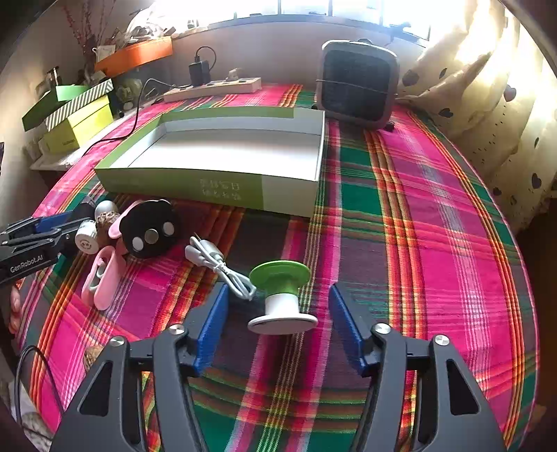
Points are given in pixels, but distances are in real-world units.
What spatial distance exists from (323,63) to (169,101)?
42.1cm

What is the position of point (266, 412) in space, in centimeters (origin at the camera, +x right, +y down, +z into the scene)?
(-0.5, 9.3, 8.2)

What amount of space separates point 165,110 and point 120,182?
0.319m

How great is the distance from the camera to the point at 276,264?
104mm

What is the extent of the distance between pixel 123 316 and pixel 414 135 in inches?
17.68

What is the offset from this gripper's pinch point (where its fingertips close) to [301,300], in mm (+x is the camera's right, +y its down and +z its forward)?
(14, 4, -5)

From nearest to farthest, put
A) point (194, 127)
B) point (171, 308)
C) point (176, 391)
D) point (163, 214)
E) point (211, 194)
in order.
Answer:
point (176, 391)
point (171, 308)
point (163, 214)
point (211, 194)
point (194, 127)

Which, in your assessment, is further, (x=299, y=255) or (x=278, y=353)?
(x=299, y=255)

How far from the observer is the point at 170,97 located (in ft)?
1.407

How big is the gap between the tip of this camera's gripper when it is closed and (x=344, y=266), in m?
0.047

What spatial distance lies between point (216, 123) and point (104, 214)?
7.58 inches

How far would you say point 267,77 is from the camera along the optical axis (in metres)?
0.508

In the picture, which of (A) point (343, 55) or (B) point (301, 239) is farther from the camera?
(A) point (343, 55)

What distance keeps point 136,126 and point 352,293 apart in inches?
18.70

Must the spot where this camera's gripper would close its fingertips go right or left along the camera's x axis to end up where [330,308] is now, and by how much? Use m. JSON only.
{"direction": "right", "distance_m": 0.028}

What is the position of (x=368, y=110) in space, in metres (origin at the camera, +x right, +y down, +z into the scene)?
(0.129, -0.174, 0.245)

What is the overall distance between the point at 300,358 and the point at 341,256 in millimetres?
73

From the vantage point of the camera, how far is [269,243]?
15.1 centimetres

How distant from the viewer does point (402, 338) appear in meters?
0.065

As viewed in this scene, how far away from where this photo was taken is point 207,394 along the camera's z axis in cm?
8.8

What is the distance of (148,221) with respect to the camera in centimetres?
13.4

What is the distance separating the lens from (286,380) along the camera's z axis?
0.310ft

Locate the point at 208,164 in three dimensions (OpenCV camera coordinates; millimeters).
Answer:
(-71, -73, 211)

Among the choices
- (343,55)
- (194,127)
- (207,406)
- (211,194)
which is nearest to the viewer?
(207,406)

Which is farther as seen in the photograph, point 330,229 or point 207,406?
point 330,229

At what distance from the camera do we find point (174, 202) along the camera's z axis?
17.9 cm

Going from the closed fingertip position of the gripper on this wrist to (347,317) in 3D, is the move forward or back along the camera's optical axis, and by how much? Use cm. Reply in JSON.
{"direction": "back", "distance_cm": 4.6}
